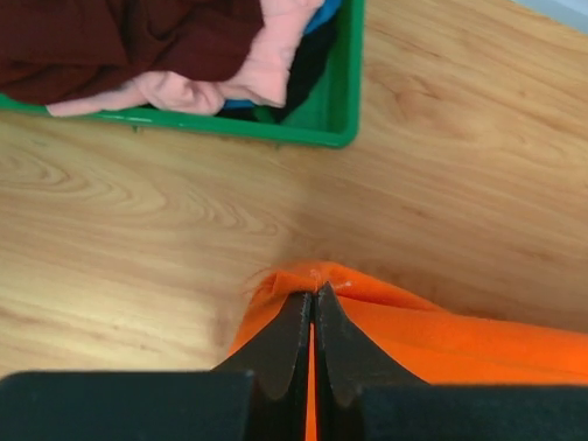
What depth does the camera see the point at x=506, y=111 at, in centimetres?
47.5 cm.
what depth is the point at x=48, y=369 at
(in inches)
15.0 in.
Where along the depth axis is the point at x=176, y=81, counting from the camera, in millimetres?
336 mm.
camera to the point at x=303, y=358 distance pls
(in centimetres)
8.8 cm.
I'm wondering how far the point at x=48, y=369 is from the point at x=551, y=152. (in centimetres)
53.0 cm.
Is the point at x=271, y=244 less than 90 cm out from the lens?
Yes.
